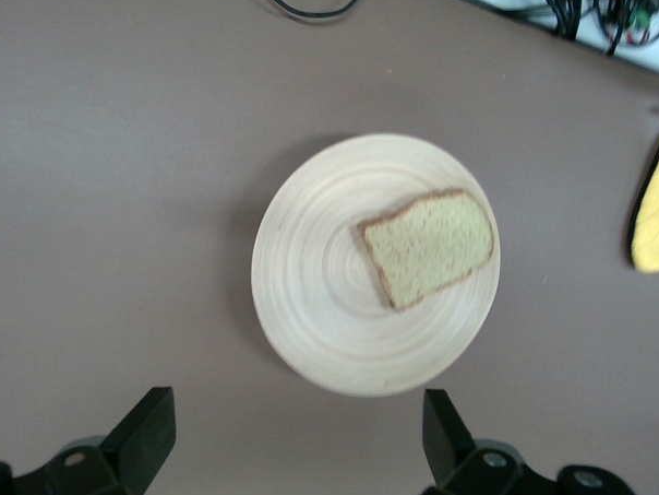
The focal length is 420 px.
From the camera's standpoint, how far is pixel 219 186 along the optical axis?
18.30 inches

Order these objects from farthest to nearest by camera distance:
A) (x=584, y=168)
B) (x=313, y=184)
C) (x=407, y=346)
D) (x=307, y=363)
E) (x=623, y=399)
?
(x=623, y=399)
(x=584, y=168)
(x=407, y=346)
(x=307, y=363)
(x=313, y=184)

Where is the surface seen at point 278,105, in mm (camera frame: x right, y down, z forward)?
(-56, -157, 470)

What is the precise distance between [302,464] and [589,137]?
58.6cm

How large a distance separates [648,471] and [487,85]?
2.289 ft

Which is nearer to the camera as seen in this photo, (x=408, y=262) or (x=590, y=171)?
(x=408, y=262)

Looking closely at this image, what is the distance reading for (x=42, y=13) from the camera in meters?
0.398

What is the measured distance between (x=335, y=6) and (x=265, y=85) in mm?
119

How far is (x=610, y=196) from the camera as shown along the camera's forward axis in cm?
60.7

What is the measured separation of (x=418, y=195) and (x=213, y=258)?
0.815ft

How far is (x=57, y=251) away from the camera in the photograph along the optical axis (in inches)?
16.87

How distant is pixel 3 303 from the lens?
42.2cm

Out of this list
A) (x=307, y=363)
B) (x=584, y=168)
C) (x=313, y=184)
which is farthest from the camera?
(x=584, y=168)

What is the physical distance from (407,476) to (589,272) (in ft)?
1.295

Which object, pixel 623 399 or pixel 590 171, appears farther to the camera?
pixel 623 399

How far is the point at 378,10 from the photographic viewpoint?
483 millimetres

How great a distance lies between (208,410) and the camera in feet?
1.625

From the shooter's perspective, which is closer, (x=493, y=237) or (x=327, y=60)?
(x=327, y=60)

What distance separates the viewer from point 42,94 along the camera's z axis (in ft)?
1.334

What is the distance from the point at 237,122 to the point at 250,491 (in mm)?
446

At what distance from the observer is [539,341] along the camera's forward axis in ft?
2.007

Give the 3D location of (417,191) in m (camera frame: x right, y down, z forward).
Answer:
(0.103, -0.065, 0.500)

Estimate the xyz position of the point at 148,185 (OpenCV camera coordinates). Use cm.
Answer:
(-19.1, -6.6, 44.4)
